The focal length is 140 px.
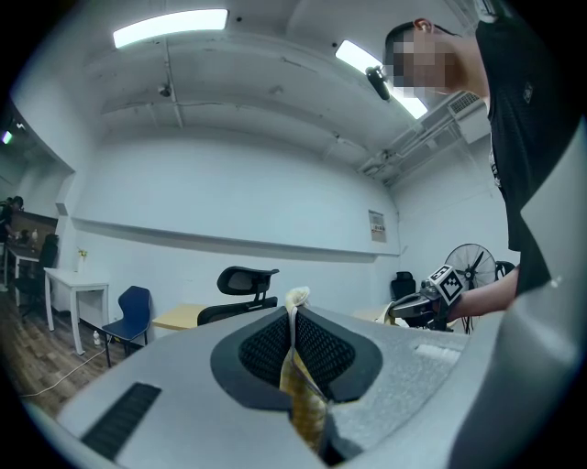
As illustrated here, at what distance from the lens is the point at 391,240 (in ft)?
7.490

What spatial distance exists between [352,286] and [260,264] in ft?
4.493

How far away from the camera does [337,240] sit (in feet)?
6.071

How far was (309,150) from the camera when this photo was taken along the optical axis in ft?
6.740

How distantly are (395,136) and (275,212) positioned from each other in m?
2.392

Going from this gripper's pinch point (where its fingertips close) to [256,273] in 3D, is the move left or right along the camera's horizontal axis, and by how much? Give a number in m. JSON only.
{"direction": "left", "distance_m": 0.190}

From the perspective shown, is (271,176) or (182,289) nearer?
(182,289)

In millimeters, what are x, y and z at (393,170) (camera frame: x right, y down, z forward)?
(1963, -1262, 2235)

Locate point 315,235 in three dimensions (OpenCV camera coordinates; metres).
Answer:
(0.282, 0.012, 1.746)

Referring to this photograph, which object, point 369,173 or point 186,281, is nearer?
point 186,281

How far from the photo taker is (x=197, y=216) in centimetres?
134.7

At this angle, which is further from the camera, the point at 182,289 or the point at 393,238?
the point at 393,238

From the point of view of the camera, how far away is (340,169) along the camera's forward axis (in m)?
2.186

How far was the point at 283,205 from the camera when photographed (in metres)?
1.696

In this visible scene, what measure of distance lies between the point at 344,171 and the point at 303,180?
0.889 meters

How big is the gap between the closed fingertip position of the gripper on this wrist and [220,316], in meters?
0.625

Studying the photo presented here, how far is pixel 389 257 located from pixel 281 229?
2098 millimetres

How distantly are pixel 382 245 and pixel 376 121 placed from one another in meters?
2.025

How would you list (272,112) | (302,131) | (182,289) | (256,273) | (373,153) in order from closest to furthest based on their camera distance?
(256,273), (182,289), (272,112), (302,131), (373,153)

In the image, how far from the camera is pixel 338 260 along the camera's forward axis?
1.911 meters

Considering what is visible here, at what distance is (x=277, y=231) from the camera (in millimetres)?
1600

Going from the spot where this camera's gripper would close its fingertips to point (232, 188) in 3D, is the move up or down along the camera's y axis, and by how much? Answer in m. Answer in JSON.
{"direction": "up", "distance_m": 0.612}

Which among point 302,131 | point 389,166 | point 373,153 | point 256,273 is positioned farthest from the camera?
point 389,166

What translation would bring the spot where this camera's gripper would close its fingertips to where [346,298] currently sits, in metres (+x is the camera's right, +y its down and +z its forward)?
(0.763, 0.864, 1.723)

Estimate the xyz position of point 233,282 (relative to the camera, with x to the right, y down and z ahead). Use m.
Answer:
(-0.292, 0.235, 0.632)

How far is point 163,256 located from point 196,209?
68.9 cm

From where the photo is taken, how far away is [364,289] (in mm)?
1961
